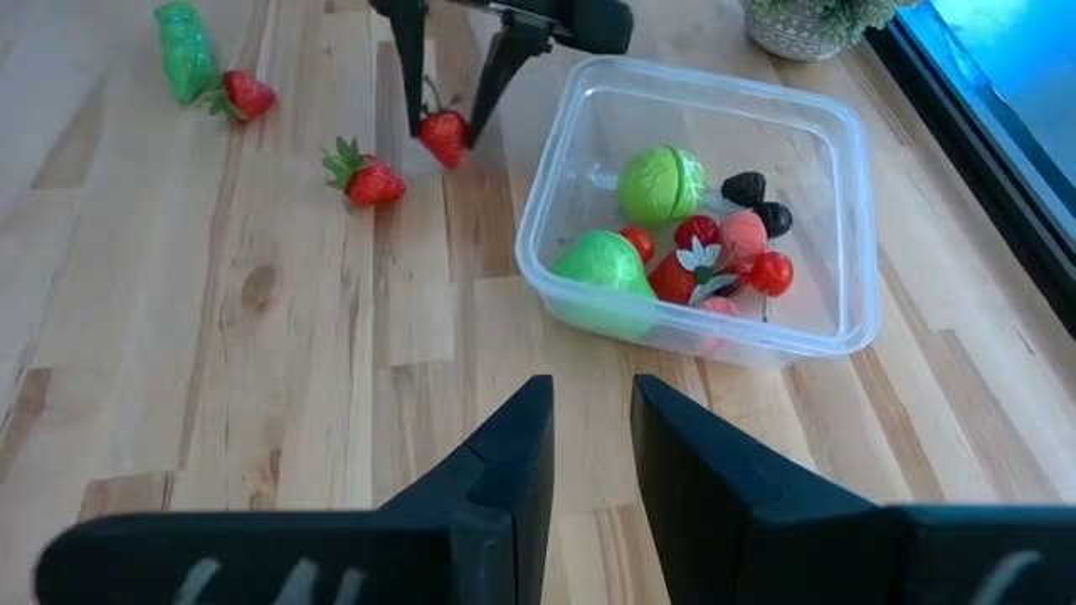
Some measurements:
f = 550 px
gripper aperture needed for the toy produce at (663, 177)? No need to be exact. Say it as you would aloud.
Five centimetres
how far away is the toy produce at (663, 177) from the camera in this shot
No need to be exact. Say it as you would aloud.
Thirty-two centimetres
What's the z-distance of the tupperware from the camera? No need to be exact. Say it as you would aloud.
Thirty-four centimetres
